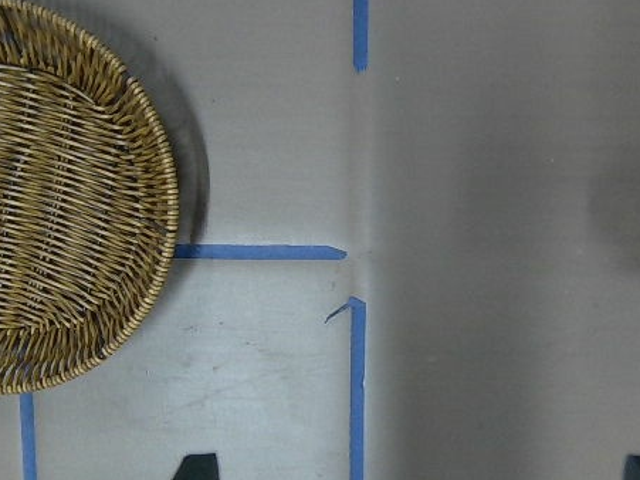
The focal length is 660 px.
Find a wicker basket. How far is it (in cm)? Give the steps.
Location: (47, 139)
Opposite edges: (36, 6), (36, 389)
Size in pixels = 389 - 6 = 383 px
Actual size ≈ 23.9 cm
Depth = focal length · actual size / size in pixels = 660 · 23.9 / 383 = 41.2 cm
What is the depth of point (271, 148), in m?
0.44
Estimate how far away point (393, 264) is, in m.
0.45
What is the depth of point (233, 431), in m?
0.47
